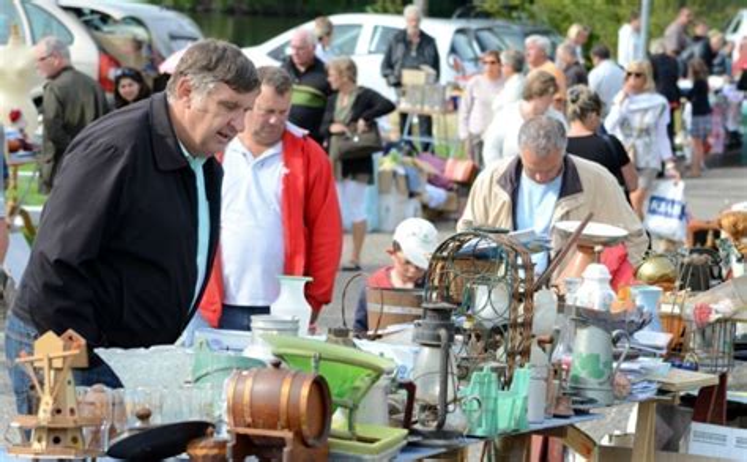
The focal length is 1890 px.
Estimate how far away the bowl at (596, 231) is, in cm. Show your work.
Opposite edges: (553, 229), (628, 236)
Physical span ≈ 26.4 cm
Span in pixels = sqrt((628 - 553)^2 + (236 - 229)^2) = 75 px
Distance from the camera = focal length * physical span / span in pixels = 1890 * 26.4 / 75 = 665.3 cm
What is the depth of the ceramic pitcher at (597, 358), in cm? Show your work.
Opposite edges: (601, 327), (592, 405)
Physical span ≈ 22.9 cm
Span in pixels = sqrt((601 - 592)^2 + (405 - 327)^2) = 79 px
Distance from the camera = focal length * physical span / span in pixels = 1890 * 22.9 / 79 = 547.9 cm
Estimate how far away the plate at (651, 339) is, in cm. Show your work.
Opposite edges: (632, 336), (670, 341)
Physical span ≈ 12.6 cm
Span in pixels = sqrt((670 - 632)^2 + (341 - 336)^2) = 38 px
Distance from the camera = focal length * physical span / span in pixels = 1890 * 12.6 / 38 = 626.7 cm
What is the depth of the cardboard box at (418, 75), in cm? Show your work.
Opposite edges: (400, 78), (436, 74)
Physical span ≈ 37.1 cm
Span in pixels = sqrt((436 - 400)^2 + (78 - 74)^2) = 36 px
Distance from the camera = focal length * physical span / span in pixels = 1890 * 37.1 / 36 = 1947.8 cm
